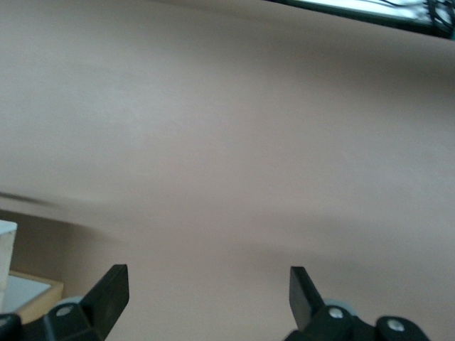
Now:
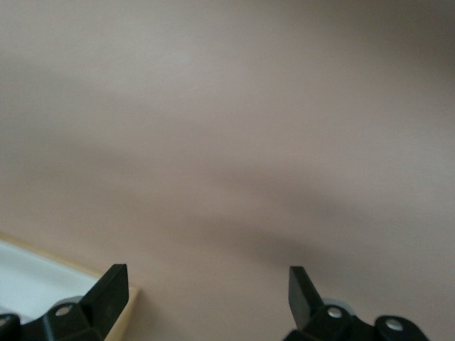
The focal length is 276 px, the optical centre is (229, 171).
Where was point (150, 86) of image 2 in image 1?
[53, 114]
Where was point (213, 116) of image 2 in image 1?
[103, 128]
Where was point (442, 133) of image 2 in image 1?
[274, 114]
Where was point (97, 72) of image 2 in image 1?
[12, 110]
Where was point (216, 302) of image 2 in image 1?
[130, 284]
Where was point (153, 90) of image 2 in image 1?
[55, 116]
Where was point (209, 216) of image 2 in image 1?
[112, 208]
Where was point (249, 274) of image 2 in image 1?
[152, 253]
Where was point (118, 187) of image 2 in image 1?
[38, 197]
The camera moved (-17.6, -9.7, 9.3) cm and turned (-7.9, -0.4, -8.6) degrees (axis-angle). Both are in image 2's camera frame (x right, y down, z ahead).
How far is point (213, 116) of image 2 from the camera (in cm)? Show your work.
Same point in image 1: (103, 128)
Lens distortion: small
Without the rotation = (103, 128) rotated by (7.9, 0.4, 8.6) degrees = (112, 69)
Parallax in x = 112 - 213 = -101 px
Pixels from centre = 112 - 229 = -117 px
Depth = (focal length × move right - pixels from centre × move ahead) / parallax = (276 × (-17.6) - (-117) × 9.3) / (-101) = (-4857.6 - (-1088.1)) / (-101) = -3769.5 / (-101) = 37.3 cm
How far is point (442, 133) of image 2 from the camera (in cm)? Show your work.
Same point in image 1: (274, 114)
Lens distortion: small
Without the rotation = (274, 114) rotated by (7.9, 0.4, 8.6) degrees = (289, 81)
Parallax in x = 289 - 442 = -153 px
Pixels from centre = 289 - 229 = 60 px
Depth = (focal length × move right - pixels from centre × move ahead) / parallax = (276 × (-17.6) - 60 × 9.3) / (-153) = (-4857.6 - 558) / (-153) = -5415.6 / (-153) = 35.4 cm
